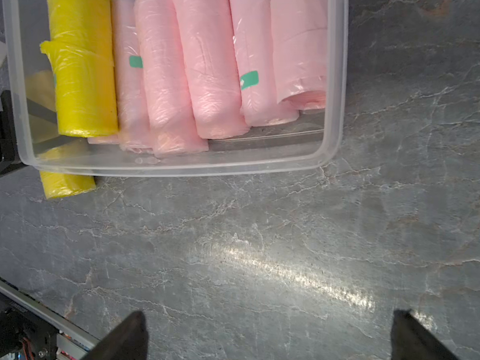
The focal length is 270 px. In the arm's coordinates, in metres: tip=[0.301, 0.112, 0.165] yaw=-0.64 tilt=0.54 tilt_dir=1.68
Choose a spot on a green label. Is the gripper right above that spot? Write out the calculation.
Green label: pixel (249, 80)
Spot straight below the gripper: (335, 224)
Error right in the image ~ -0.060 m
Error up in the image ~ 0.110 m
Image right, in the arm's axes = (cos(yaw), sin(yaw)) = (cos(-0.64), sin(-0.64)) = (0.802, -0.597)
Image up, in the arm's axes = (-sin(yaw), cos(yaw)) = (0.597, 0.802)
Move = error right * image right + error up * image up = -0.060 * (0.802, -0.597) + 0.110 * (0.597, 0.802) = (0.018, 0.124) m
New position = tip + move = (0.301, 0.112) + (0.018, 0.124) = (0.319, 0.236) m
Length of the move = sqrt(0.018**2 + 0.124**2) = 0.125 m
Lined up (within 0.02 m)? 0.125 >= 0.02, so no
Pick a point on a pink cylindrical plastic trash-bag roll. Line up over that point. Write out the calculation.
Pink cylindrical plastic trash-bag roll: pixel (265, 112)
Spot straight below the gripper: (335, 224)
Error right in the image ~ -0.047 m
Error up in the image ~ 0.087 m
Image right, in the arm's axes = (cos(yaw), sin(yaw)) = (cos(-0.64), sin(-0.64)) = (0.802, -0.597)
Image up, in the arm's axes = (-sin(yaw), cos(yaw)) = (0.597, 0.802)
Move = error right * image right + error up * image up = -0.047 * (0.802, -0.597) + 0.087 * (0.597, 0.802) = (0.014, 0.098) m
New position = tip + move = (0.301, 0.112) + (0.014, 0.098) = (0.315, 0.210) m
Length of the move = sqrt(0.014**2 + 0.098**2) = 0.099 m
Lined up already (within 0.02 m)? 0.099 >= 0.02, so no
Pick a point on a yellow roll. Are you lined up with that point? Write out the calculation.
Yellow roll: pixel (79, 47)
Spot straight below the gripper: (335, 224)
Error right in the image ~ -0.200 m
Error up in the image ~ 0.139 m
Image right, in the arm's axes = (cos(yaw), sin(yaw)) = (cos(-0.64), sin(-0.64)) = (0.802, -0.597)
Image up, in the arm's axes = (-sin(yaw), cos(yaw)) = (0.597, 0.802)
Move = error right * image right + error up * image up = -0.200 * (0.802, -0.597) + 0.139 * (0.597, 0.802) = (-0.077, 0.231) m
New position = tip + move = (0.301, 0.112) + (-0.077, 0.231) = (0.224, 0.343) m
Length of the move = sqrt((-0.077)**2 + 0.231**2) = 0.243 m
Lined up (within 0.02 m)? 0.243 >= 0.02, so no
